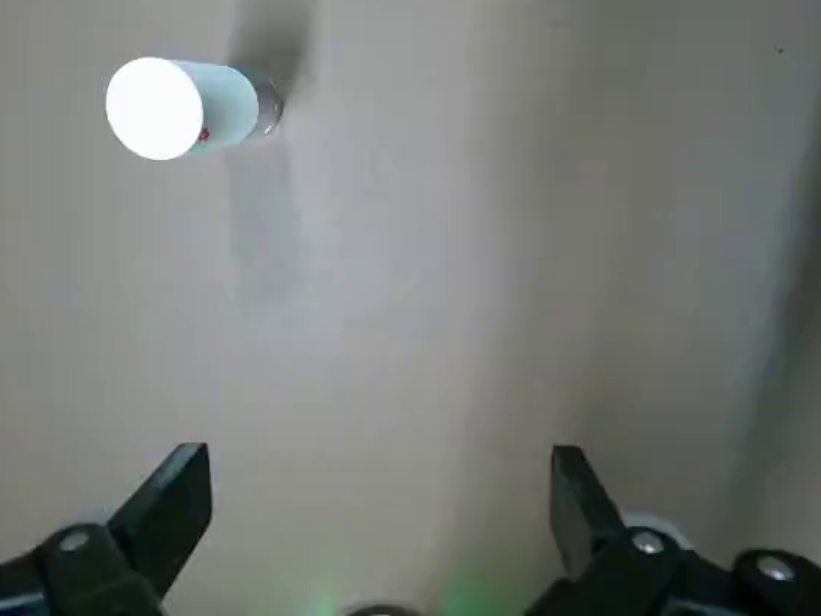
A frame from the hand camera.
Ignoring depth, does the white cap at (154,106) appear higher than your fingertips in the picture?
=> yes
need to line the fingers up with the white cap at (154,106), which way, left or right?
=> left
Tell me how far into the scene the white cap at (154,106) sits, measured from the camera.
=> 34.4 cm
